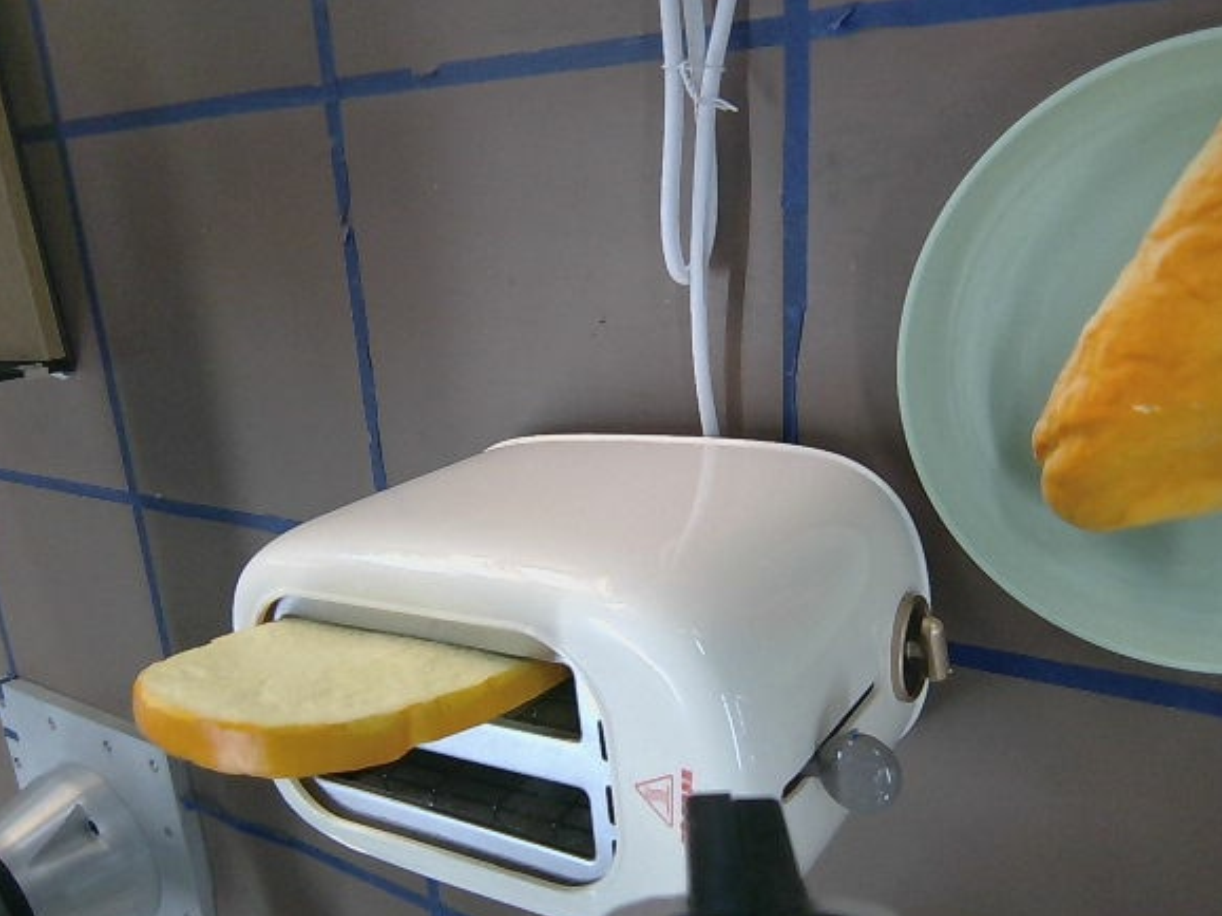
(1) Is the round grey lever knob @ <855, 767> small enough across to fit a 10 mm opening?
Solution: Nope
